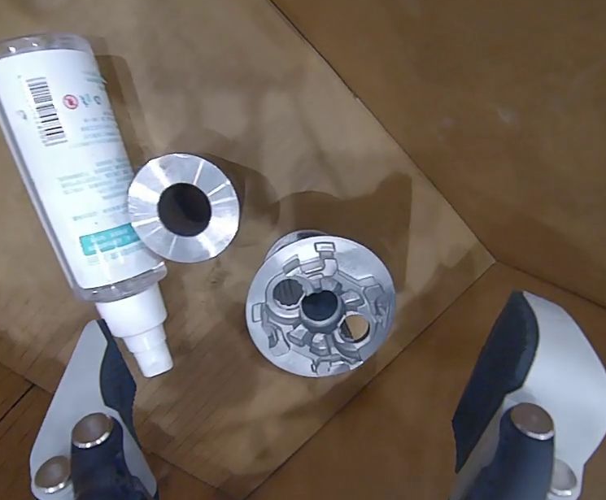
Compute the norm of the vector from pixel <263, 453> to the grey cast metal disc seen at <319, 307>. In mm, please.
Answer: 129 mm
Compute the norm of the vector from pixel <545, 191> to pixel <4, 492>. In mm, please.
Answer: 230 mm
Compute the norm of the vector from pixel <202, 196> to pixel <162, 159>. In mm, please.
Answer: 19 mm
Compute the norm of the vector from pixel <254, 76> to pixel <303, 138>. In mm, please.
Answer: 34 mm
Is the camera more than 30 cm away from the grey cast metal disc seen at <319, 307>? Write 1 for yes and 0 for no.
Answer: 0
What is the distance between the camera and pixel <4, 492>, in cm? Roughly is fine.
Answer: 16 cm
